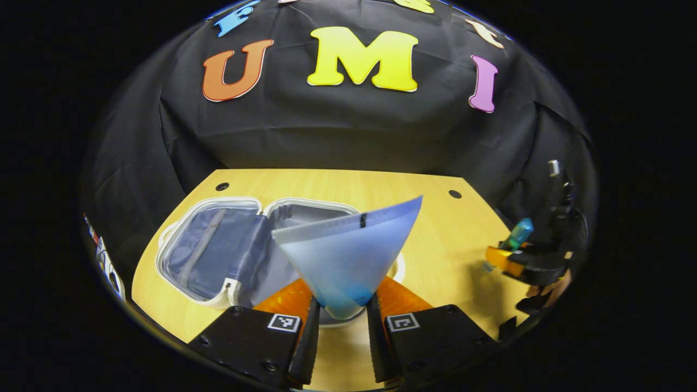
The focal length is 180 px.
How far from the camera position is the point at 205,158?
1.736 feet

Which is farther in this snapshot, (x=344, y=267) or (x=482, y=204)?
(x=482, y=204)

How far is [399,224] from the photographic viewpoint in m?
0.063

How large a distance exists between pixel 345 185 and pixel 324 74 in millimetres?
412

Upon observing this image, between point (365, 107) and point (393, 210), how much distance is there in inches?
20.44

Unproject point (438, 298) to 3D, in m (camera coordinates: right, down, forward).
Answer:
(0.172, 0.216, 0.241)

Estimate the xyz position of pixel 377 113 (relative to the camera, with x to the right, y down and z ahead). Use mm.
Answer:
(94, -301, 477)

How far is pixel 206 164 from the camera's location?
0.547 metres

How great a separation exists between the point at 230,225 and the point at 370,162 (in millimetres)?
491

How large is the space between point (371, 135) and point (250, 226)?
465 mm

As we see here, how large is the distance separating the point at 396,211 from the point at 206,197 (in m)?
0.614

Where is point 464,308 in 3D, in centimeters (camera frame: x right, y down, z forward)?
(22.8, 24.7, 20.8)

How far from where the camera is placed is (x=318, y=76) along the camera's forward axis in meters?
0.393

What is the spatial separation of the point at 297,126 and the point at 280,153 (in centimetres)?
13.1

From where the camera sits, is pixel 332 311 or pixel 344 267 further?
pixel 332 311

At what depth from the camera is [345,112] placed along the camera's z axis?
47.6 cm

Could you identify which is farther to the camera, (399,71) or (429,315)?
(399,71)

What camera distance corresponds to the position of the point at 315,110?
1.532ft

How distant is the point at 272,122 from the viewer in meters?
0.482

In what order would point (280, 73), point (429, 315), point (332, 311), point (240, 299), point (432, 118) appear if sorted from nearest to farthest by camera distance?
1. point (429, 315)
2. point (332, 311)
3. point (240, 299)
4. point (280, 73)
5. point (432, 118)

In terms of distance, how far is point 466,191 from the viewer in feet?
1.853

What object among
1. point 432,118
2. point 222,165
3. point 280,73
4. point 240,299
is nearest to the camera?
point 240,299

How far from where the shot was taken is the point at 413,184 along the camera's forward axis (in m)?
0.575
